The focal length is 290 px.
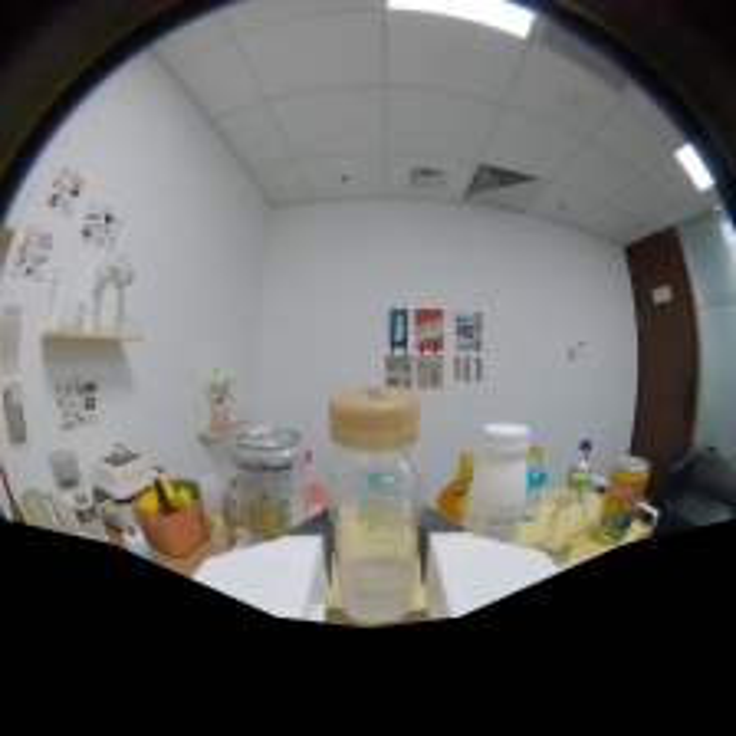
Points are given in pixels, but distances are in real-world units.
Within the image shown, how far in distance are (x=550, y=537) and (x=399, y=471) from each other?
23.5cm

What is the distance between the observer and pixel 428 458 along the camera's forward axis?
2021mm

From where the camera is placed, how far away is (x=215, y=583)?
5.4cm

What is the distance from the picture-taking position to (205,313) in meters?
1.306

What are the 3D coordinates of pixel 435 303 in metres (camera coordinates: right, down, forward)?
(0.484, -0.477, 1.996)

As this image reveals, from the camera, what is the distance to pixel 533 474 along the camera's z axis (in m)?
0.292

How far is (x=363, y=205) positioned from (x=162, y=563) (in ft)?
8.005

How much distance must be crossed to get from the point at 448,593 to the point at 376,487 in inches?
1.76

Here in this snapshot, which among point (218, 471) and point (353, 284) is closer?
point (218, 471)

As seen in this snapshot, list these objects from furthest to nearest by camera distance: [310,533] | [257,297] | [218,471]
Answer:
[257,297] > [218,471] > [310,533]

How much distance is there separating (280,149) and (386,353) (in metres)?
1.578

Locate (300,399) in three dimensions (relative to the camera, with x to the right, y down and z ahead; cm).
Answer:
(-49.3, 21.4, 205.4)

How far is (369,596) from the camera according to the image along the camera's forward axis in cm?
9.6

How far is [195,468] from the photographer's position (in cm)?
118.6

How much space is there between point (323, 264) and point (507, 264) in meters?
1.431

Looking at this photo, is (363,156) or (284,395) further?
(284,395)

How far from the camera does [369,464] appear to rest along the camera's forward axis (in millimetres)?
93

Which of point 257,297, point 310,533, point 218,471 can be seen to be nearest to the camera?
point 310,533

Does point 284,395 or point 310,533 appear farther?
point 284,395

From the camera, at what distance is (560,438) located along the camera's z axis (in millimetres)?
1965

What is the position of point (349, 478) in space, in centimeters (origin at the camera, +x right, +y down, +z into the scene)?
(-0.6, 3.7, 9.4)

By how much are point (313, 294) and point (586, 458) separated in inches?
78.55

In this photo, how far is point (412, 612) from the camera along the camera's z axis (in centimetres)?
16.9
